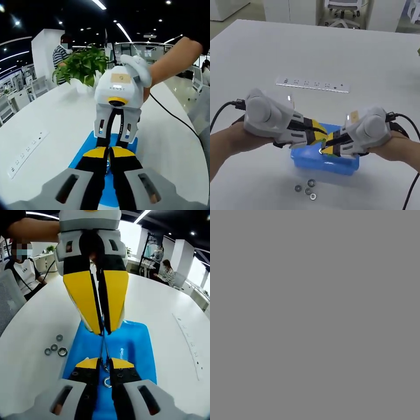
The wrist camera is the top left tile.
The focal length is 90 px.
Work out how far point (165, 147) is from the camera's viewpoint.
205 millimetres
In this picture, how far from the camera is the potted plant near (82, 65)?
505 millimetres
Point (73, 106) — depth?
496 millimetres
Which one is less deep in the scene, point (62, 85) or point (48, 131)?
point (48, 131)
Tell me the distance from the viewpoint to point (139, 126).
304 millimetres
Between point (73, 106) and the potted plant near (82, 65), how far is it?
247 millimetres
